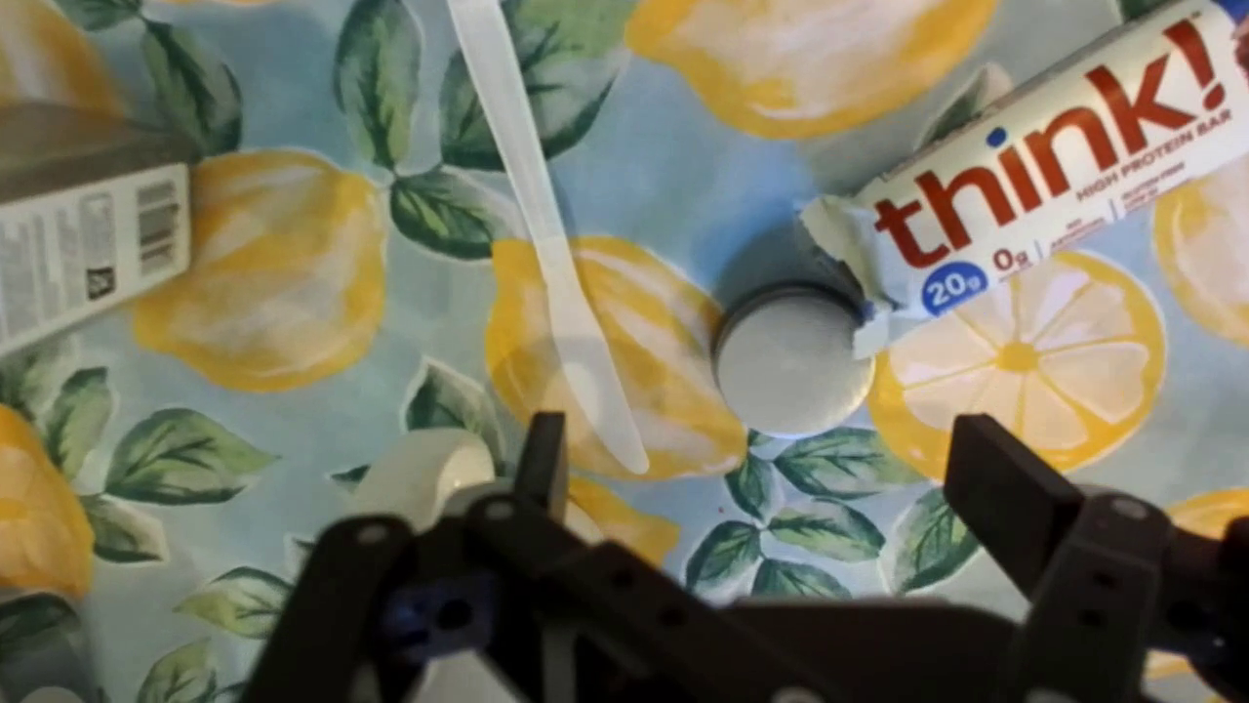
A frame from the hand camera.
> For this image, determine the depth of the white plastic knife.
19.2cm
> How wide is the lid where the fingers would close on it?
3.9cm
> Please report the distance between the lens and the protein bar.
15.8cm
> Give the depth of the lid relative to the camera.
19.5cm
